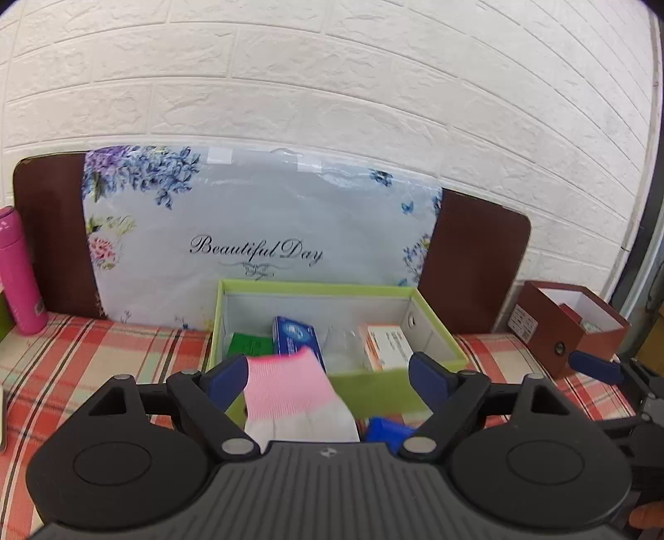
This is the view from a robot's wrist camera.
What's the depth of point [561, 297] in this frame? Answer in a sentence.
Relative to the camera, point [561, 297] sits at a depth of 22.7 in.

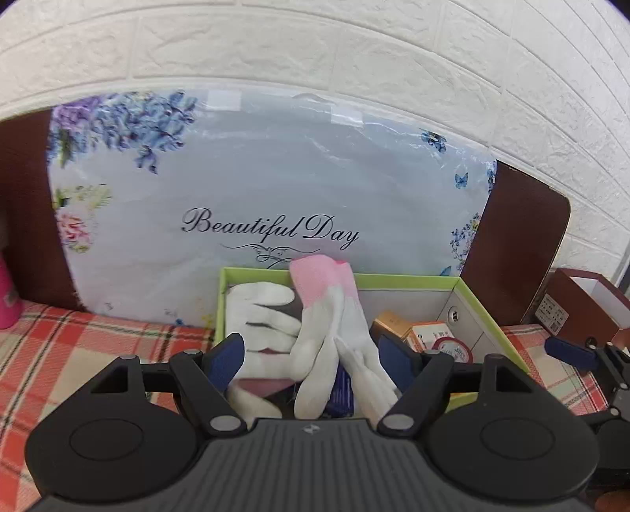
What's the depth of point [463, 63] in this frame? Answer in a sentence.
Relative to the camera, point [463, 63] sits at a depth of 8.9 in.

